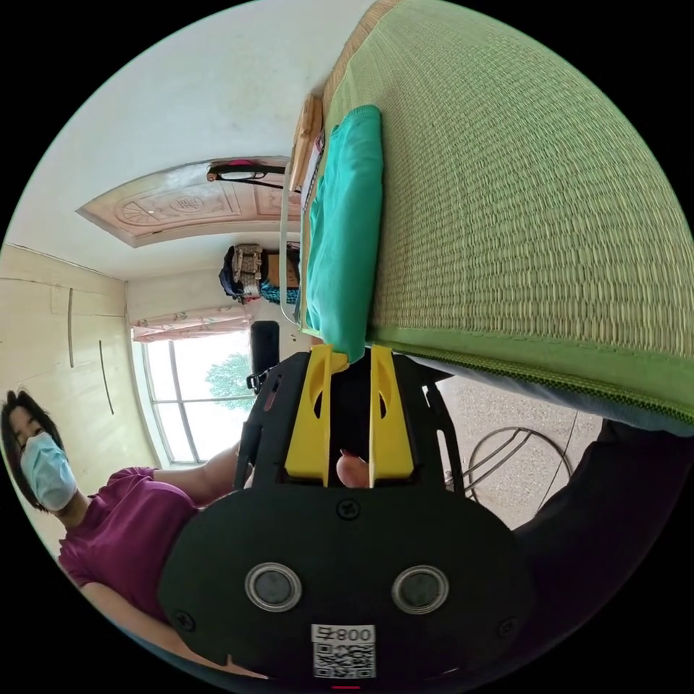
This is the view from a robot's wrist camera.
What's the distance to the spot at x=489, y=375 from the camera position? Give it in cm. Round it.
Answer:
It's about 13 cm away.
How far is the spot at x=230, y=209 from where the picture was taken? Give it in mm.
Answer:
Around 1591 mm.
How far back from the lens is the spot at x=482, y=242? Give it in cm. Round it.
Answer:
It's about 12 cm away.
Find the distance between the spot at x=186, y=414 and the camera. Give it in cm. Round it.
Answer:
Roughly 322 cm from the viewpoint.
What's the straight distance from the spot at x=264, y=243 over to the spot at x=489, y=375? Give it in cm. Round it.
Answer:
They're about 284 cm apart.
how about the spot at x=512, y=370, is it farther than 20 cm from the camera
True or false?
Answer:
False.
